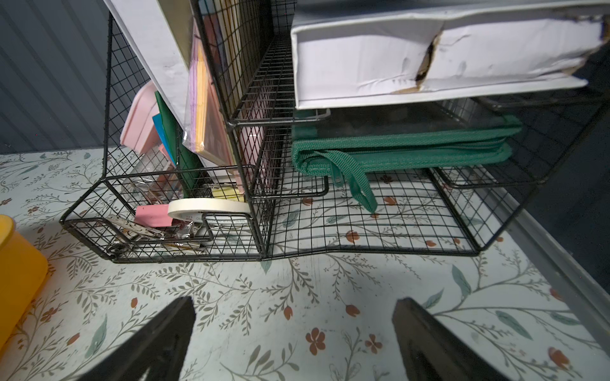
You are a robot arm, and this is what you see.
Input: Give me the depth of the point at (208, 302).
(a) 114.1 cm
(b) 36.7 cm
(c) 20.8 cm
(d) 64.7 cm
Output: (c) 20.8 cm
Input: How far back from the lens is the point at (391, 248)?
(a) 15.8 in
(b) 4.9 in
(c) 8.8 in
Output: (c) 8.8 in
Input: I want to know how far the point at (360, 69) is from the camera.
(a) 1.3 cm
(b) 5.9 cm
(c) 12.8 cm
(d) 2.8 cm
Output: (c) 12.8 cm
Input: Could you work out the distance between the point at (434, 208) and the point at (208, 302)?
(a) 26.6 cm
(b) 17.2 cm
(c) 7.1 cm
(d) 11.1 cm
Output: (a) 26.6 cm
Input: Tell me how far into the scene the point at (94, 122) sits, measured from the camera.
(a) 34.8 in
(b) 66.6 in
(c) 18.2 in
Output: (c) 18.2 in
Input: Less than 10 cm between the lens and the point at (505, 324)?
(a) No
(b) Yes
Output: (a) No
